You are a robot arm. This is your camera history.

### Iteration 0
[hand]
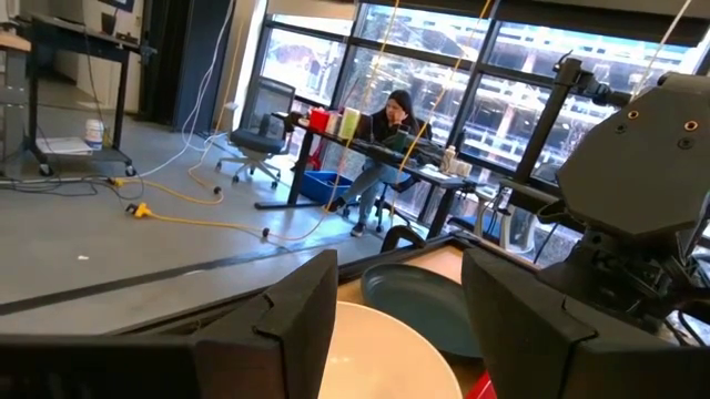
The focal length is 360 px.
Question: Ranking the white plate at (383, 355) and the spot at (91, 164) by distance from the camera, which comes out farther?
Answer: spot at (91, 164)

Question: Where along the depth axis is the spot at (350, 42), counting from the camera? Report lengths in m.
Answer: 4.07

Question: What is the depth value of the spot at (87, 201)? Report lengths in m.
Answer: 2.24

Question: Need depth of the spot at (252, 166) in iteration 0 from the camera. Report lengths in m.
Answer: 3.81

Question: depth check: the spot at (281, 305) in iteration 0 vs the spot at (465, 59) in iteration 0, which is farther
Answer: spot at (465, 59) in iteration 0


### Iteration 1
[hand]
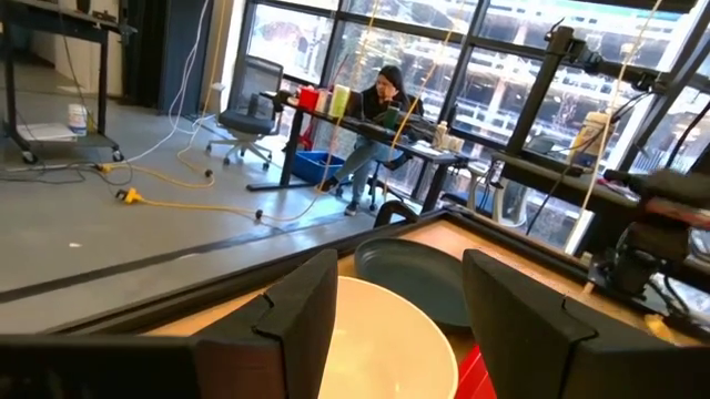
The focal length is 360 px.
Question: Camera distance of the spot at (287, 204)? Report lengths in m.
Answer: 2.94


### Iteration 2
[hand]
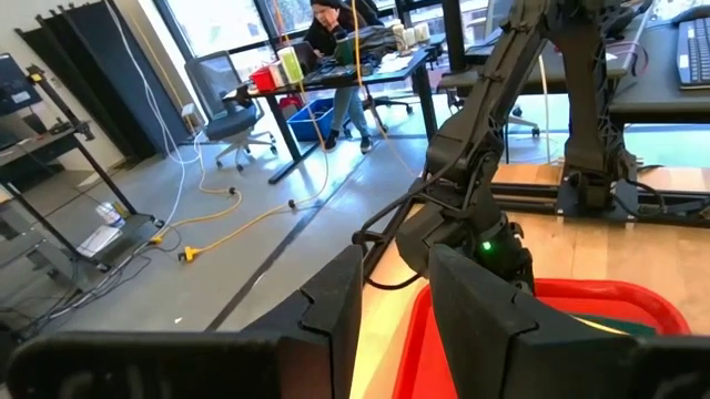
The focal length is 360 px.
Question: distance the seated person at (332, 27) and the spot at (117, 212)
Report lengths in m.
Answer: 2.35

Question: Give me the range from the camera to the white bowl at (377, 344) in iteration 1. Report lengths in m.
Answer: 0.32

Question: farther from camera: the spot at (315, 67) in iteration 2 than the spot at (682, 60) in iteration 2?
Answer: yes

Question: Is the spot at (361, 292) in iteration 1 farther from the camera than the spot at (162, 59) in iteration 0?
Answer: no

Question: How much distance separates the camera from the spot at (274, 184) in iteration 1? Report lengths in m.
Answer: 3.23

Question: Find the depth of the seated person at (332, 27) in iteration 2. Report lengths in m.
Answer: 2.66

